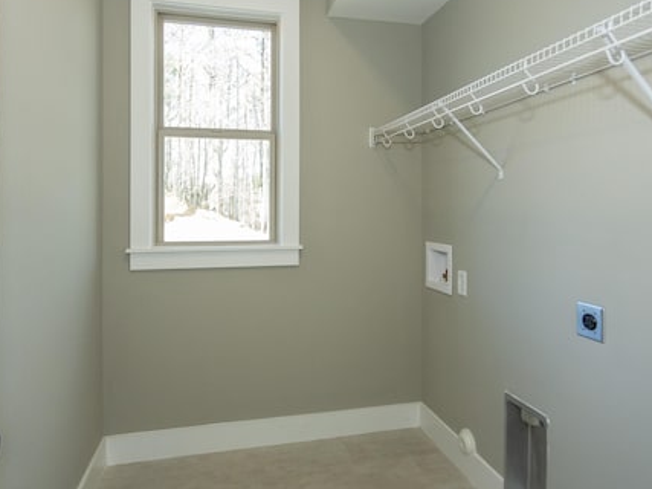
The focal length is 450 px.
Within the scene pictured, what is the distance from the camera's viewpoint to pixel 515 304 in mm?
1866

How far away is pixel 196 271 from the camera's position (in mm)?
2432

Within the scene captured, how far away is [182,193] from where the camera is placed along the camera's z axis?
248 cm

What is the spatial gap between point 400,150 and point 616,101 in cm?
136

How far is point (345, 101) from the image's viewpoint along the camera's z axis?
2.56m

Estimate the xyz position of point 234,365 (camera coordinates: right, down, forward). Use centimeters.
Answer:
(-50, 66, 251)

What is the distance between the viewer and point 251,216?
257 cm

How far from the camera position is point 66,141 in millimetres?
1703

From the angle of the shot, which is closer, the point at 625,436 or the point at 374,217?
the point at 625,436

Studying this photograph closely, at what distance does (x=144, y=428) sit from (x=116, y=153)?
4.67 ft

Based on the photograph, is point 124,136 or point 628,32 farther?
point 124,136

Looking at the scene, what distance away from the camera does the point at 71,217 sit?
1.78m

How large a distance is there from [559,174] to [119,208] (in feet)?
6.60

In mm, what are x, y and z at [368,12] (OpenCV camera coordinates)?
(239, -1288, 2477)

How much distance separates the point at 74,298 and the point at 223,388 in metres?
0.97

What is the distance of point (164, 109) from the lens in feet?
7.99

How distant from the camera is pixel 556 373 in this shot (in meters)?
1.65

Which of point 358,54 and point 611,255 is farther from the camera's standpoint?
point 358,54

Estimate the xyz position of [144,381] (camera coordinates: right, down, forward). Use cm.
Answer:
(-94, 71, 240)

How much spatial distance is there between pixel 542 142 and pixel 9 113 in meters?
1.73

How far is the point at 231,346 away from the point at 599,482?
1745 millimetres
